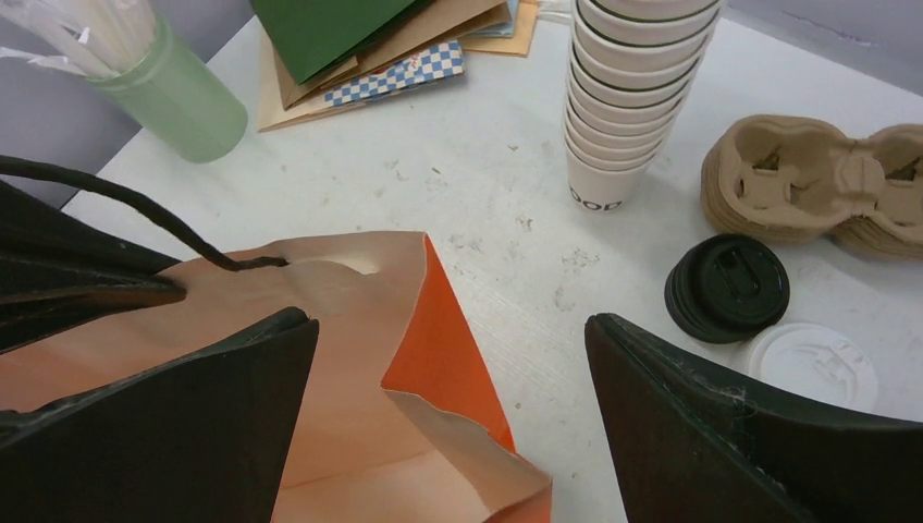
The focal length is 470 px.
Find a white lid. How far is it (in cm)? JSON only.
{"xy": [802, 359], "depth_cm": 36.5}
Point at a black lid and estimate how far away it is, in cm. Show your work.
Position in the image: (725, 293)
Opposite edges: (700, 245), (752, 335)
Apparent span = sqrt((752 - 700)**2 + (335 - 245)**2) = 104 px
Physical span ~ 8.5 cm
Depth = focal length * physical span / apparent span = 470 * 8.5 / 104 = 38.4 cm
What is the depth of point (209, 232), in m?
0.571
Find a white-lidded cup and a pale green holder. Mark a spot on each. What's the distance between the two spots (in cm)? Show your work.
White-lidded cup: at (626, 32), depth ~ 26.2 cm
Pale green holder: at (171, 93), depth ~ 50.5 cm
Difference in the image plane ~ 40.8 cm
Depth difference = 50.5 - 26.2 = 24.3 cm
Total distance = sqrt(difference in the image plane**2 + depth difference**2) = sqrt(40.8**2 + 24.3**2) = 47.5 cm
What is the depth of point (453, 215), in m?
0.525
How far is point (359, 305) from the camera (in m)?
0.205
